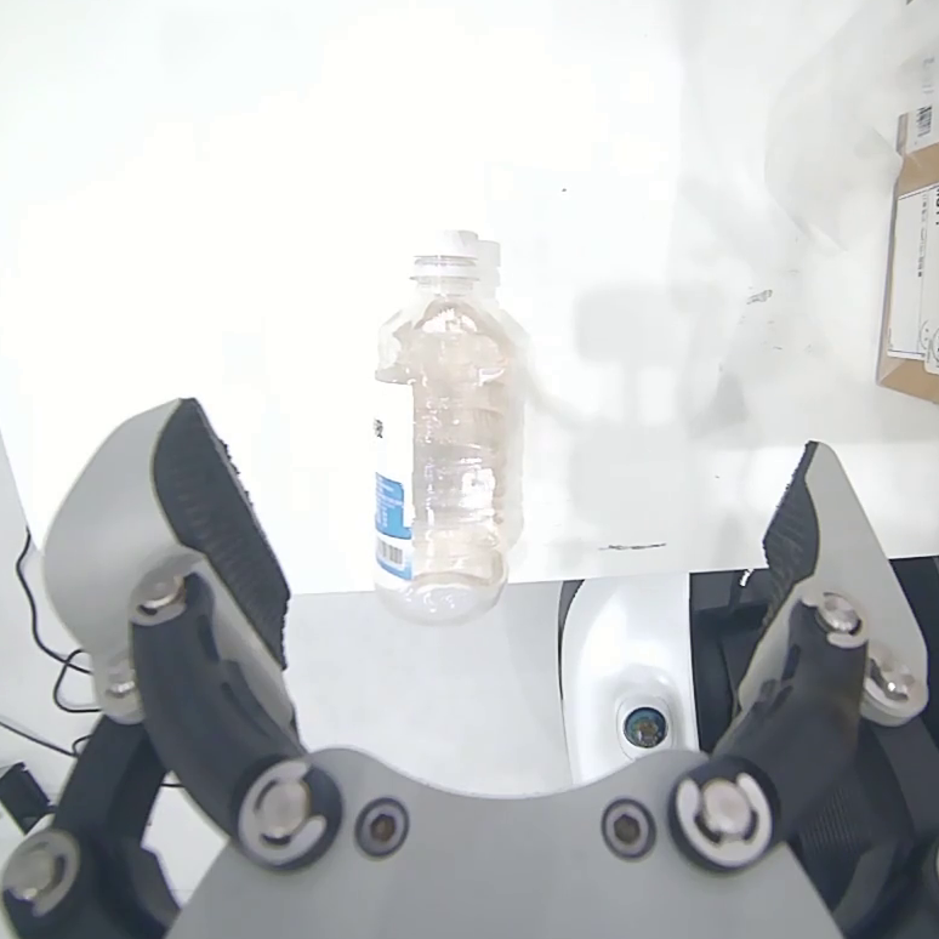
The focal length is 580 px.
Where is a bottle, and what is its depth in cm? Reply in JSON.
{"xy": [449, 353], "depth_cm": 29.7}
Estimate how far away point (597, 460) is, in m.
0.31
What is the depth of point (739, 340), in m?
0.29
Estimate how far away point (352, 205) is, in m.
0.29
